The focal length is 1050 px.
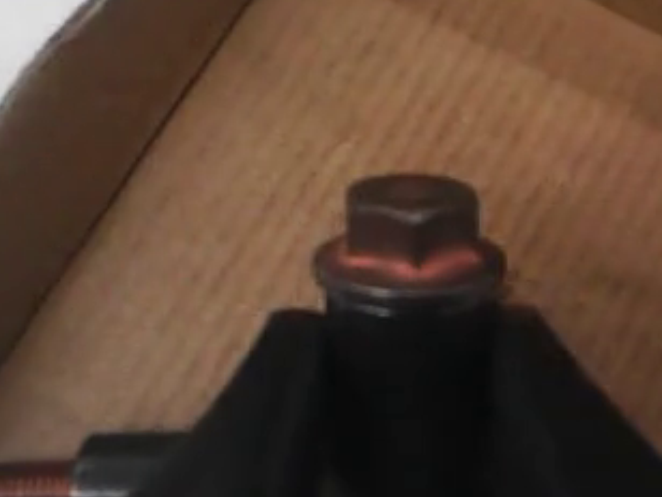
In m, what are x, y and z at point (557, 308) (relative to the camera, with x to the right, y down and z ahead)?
(0.040, 0.011, 0.188)

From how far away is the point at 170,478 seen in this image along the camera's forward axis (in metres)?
0.086

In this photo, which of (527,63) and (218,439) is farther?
(527,63)

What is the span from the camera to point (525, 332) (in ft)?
0.361

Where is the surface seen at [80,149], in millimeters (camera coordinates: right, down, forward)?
(-43, -17, 183)

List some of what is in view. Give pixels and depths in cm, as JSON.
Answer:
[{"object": "black cylindrical sleeve", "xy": [409, 336], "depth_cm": 10.7}]

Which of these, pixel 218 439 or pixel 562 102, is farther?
pixel 562 102

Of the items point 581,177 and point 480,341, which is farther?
point 581,177

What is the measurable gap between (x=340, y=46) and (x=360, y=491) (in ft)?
0.353

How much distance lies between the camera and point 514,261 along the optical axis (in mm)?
191

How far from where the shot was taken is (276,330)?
112 mm

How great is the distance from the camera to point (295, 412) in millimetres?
96

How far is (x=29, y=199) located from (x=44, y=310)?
0.087ft

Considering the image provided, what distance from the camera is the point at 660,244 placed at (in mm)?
188

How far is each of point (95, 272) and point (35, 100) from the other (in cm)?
4.0

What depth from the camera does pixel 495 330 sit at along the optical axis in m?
0.111

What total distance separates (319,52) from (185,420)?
0.071 m

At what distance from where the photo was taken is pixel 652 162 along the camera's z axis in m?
0.191
